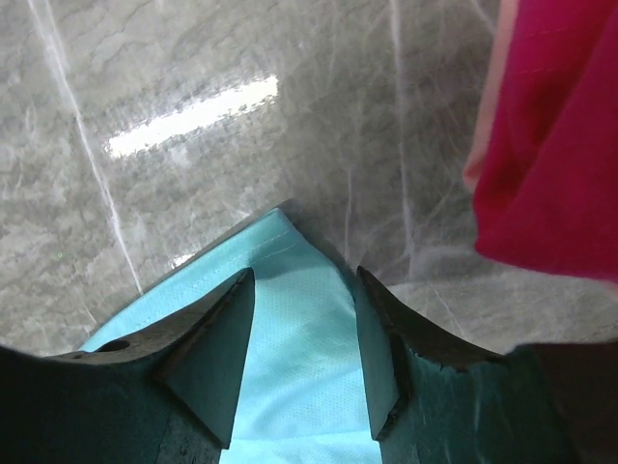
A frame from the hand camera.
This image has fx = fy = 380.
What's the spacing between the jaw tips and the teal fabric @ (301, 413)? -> 3.1 inches.
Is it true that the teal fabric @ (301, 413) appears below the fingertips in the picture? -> Yes.
